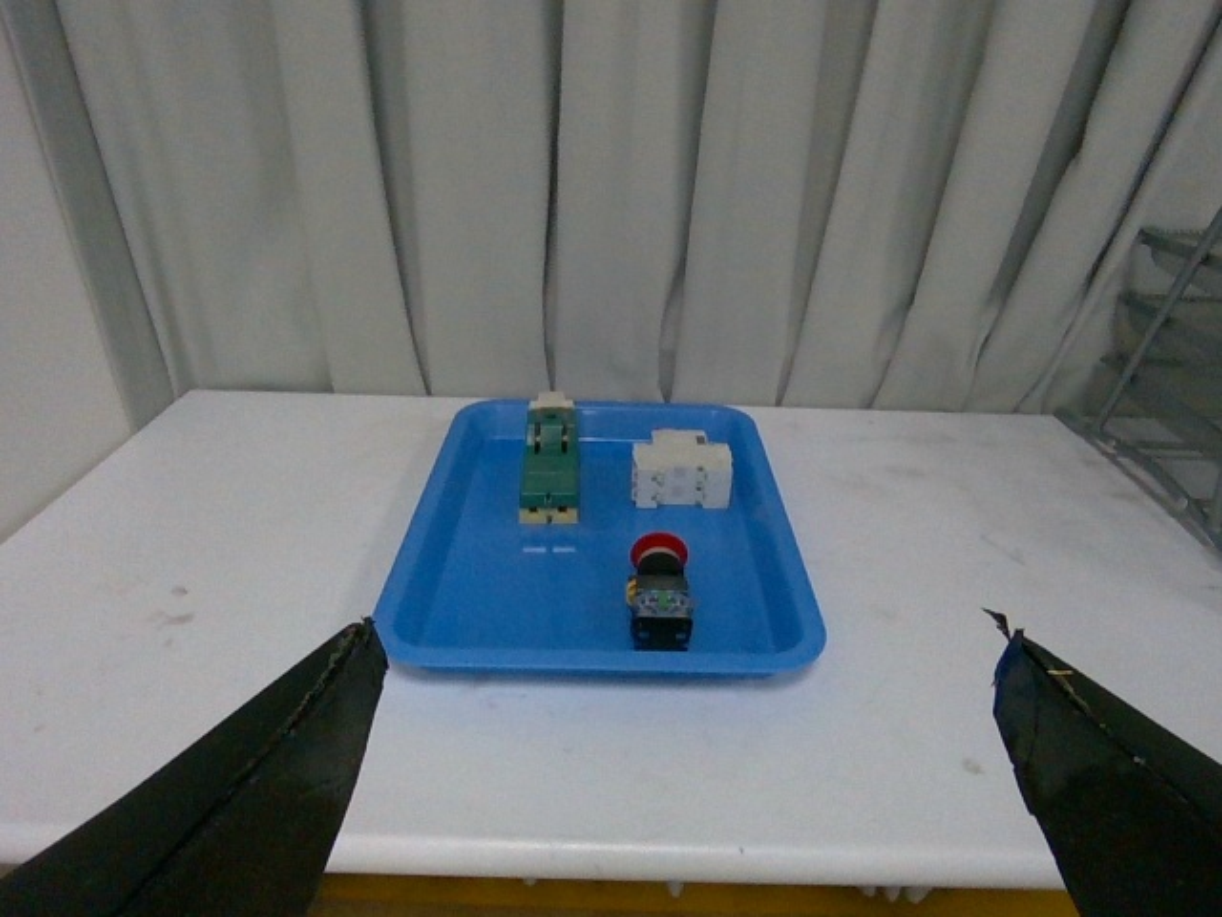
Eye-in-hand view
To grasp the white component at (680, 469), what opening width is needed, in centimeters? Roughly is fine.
8 centimeters
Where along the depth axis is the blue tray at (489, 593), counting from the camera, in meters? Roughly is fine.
About 0.50 meters.
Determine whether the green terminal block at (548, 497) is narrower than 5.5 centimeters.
yes
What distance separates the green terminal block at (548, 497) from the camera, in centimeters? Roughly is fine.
56 centimeters.
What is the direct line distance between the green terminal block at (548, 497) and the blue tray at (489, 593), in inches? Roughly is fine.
Around 3 inches, point to point.
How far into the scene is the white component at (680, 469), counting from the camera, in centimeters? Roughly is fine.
It's about 58 centimeters away.
